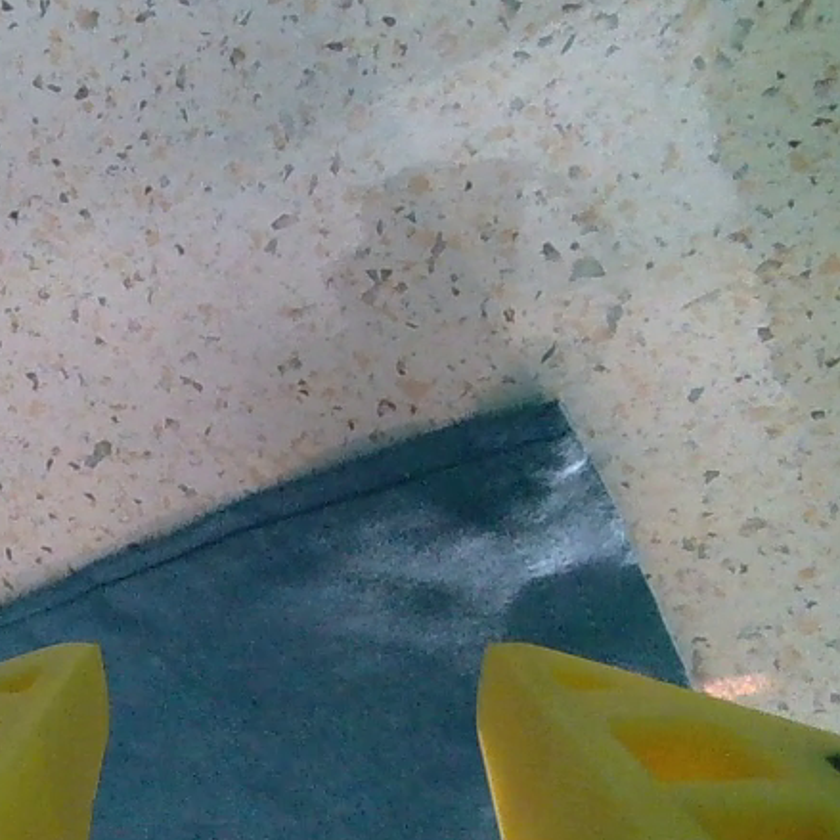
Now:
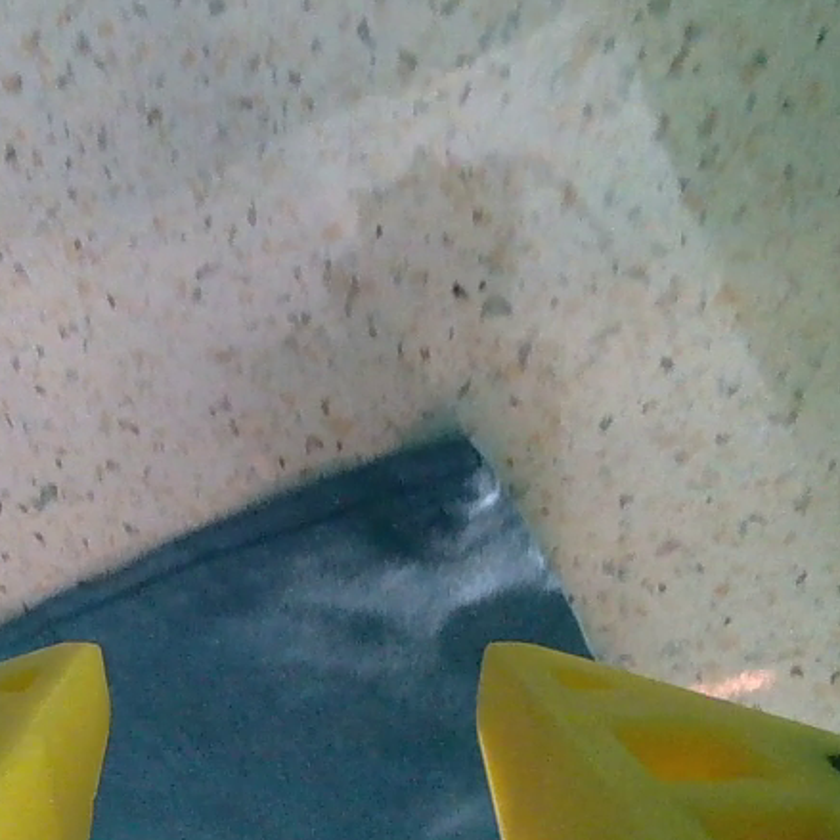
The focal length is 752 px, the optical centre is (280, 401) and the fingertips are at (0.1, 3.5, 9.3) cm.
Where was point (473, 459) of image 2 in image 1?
[559, 425]
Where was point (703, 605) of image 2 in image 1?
[786, 587]
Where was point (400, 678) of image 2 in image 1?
[465, 653]
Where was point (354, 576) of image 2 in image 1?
[424, 546]
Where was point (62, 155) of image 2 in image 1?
[136, 96]
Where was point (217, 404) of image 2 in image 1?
[286, 362]
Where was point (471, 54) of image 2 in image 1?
[578, 4]
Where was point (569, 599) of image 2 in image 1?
[646, 577]
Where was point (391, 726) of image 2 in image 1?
[451, 702]
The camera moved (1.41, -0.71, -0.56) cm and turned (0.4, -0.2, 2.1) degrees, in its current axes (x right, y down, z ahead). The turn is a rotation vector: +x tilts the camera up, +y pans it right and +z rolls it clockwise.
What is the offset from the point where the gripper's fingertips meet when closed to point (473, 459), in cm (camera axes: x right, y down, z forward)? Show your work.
Match in image 1: (559, 425)
Lens distortion: small
Corrected for the turn = (559, 425) rotated by (-0.4, 0.2, -2.1) degrees = (563, 420)
Parallax in x = 563 - 473 = 90 px
Pixels from centre = 563 - 280 = 283 px
Depth = (focal length * move right - pixels from centre * move ahead) / parallax = (752 * 1.41 - 283 * (-0.56)) / 90 = (1060.32 - (-158.48)) / 90 = 1218.8 / 90 = 13.5 cm
Right of the camera = (x - centre x) * depth / focal length = (473 - 280) * 13.5 / 752 = 3.5 cm
Down from the camera = (y - centre y) * depth / focal length = (459 - 401) * 13.5 / 752 = 1.0 cm
Offset = (right, down, depth) - fingertips = (3.5, 1.0, 13.5) - (0.1, 3.5, 9.3) = (3.4, -2.5, 4.2) cm
Between the fingers? no
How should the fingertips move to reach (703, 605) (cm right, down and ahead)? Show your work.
Match in image 1: (786, 587)
Lens distortion: small
Corrected for the turn = (786, 587) rotated by (-0.4, 0.2, -2.1) degrees = (797, 574)
Parallax in x = 797 - 703 = 94 px
Pixels from centre = 797 - 280 = 517 px
Depth = (focal length * move right - pixels from centre * move ahead) / parallax = (752 * 1.41 - 517 * (-0.56)) / 94 = (1060.32 - (-289.52)) / 94 = 1349.84 / 94 = 14.4 cm
Right of the camera = (x - centre x) * depth / focal length = (703 - 280) * 14.4 / 752 = 8.1 cm
Down from the camera = (y - centre y) * depth / focal length = (605 - 401) * 14.4 / 752 = 3.9 cm
Offset = (right, down, depth) - fingertips = (8.1, 3.9, 14.4) - (0.1, 3.5, 9.3) = (8.0, 0.4, 5.1) cm
Between the fingers? no
